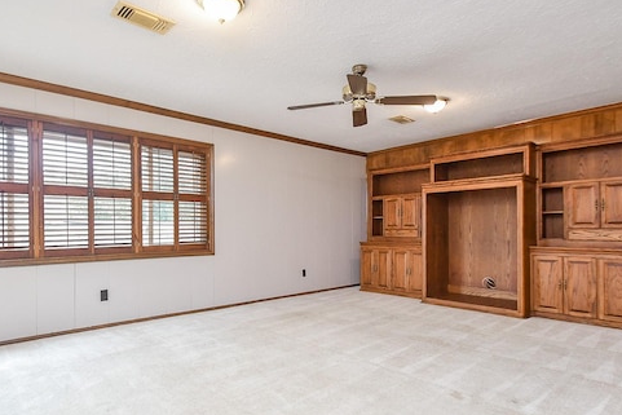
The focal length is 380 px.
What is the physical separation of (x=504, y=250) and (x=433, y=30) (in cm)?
398

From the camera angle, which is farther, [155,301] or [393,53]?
[155,301]

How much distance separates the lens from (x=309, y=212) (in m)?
6.81

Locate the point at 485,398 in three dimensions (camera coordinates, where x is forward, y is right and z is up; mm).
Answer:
(2514, 1189, -1306)

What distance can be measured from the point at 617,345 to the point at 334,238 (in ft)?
14.6

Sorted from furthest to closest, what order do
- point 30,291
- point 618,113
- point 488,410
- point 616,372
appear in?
point 618,113 → point 30,291 → point 616,372 → point 488,410

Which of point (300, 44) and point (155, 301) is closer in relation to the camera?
point (300, 44)

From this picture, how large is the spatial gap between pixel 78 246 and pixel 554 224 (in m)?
6.17

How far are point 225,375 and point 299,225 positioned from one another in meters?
3.81

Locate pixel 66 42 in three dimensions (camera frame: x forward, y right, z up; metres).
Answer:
(3.31, -2.03, 1.37)

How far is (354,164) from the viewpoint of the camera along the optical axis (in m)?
7.73

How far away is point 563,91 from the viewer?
433 cm

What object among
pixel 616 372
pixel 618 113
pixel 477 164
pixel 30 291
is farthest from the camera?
pixel 477 164

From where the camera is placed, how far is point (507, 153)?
545 centimetres

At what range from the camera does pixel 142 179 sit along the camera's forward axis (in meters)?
4.95

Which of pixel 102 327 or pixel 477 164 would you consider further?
pixel 477 164

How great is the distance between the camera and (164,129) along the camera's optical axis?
16.9ft

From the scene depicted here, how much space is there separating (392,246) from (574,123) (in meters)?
3.14

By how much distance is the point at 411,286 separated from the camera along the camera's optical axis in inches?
248

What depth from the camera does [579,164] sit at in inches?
203

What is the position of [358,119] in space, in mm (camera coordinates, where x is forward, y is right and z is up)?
(3918, 486, 877)

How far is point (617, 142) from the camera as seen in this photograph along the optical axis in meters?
4.76

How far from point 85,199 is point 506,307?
18.3 ft
